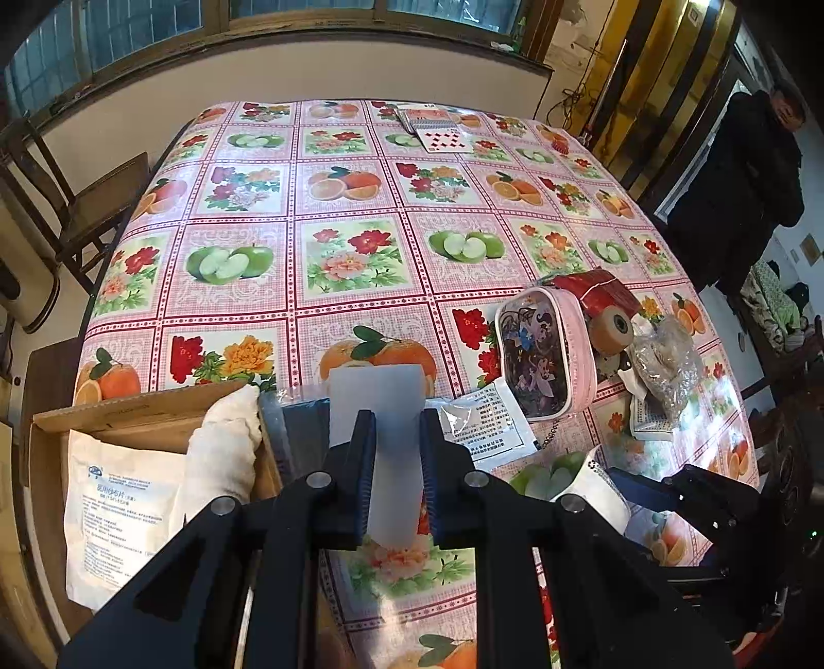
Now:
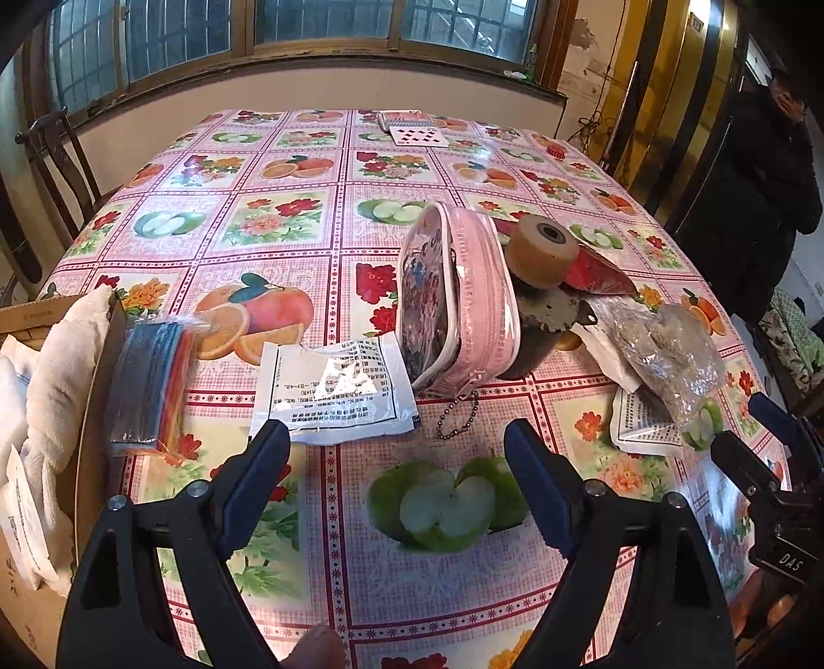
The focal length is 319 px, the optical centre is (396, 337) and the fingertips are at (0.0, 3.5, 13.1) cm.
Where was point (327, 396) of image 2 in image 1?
[471, 435]
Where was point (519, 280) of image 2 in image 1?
[596, 351]
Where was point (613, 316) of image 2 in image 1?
[633, 346]
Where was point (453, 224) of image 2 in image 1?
[563, 316]
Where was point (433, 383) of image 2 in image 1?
[544, 419]
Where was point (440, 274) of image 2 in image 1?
[560, 357]
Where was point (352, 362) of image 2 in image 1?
[487, 409]
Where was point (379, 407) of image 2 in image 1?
[510, 438]
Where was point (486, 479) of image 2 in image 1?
[566, 468]
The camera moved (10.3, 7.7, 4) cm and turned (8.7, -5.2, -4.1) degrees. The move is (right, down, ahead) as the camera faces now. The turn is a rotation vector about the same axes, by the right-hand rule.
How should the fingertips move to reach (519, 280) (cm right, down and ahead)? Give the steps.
In image 1: (596, 351)
Lens distortion: large, but it mostly cancels out here
Without the rotation = (596, 351) rotated by (-8.7, 5.2, 4.1) degrees = (641, 420)
Shift in y = 420 - 280 = 140 px
Pixels from centre = 420 - 337 = 83 px
Depth = (focal length × move down - pixels from centre × move ahead) / shift = (319 × 7.7 - 83 × 4) / 140 = (2456.3 - 332) / 140 = 2124.3 / 140 = 15.2 cm
Right of the camera ≈ 6.3 cm
Down from the camera ≈ -2.9 cm
From the fingertips = (right, down, depth) - fingertips = (6.3, -2.9, 15.2) - (0.0, 3.5, 13.1) = (6.3, -6.4, 2.1) cm
Would closing now pinch that exact spot? no
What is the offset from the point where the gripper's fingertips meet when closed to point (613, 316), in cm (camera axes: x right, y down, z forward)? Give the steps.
In image 1: (633, 346)
Lens distortion: too large to triangulate
Depth ≈ 19.2 cm
Right of the camera ≈ 15.8 cm
Down from the camera ≈ -1.5 cm
From the fingertips = (right, down, depth) - fingertips = (15.8, -1.5, 19.2) - (0.0, 3.5, 13.1) = (15.8, -5.0, 6.1) cm
Would closing now pinch that exact spot? no
